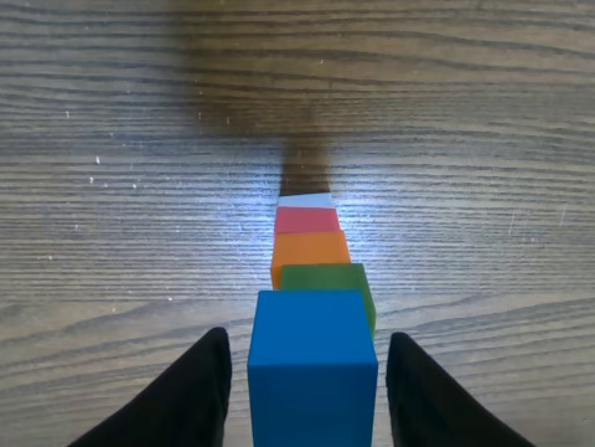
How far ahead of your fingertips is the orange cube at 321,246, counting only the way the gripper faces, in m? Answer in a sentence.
The fingertips would come level with the orange cube at 321,246 after a forward move of 0.052 m.
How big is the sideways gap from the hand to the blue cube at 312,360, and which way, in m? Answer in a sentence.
The side-to-side move that centers the gripper on the blue cube at 312,360 is 0.001 m right.
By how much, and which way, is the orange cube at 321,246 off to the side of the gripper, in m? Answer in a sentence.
Laterally, the orange cube at 321,246 lies away from the gripper tips by 0.004 m right.
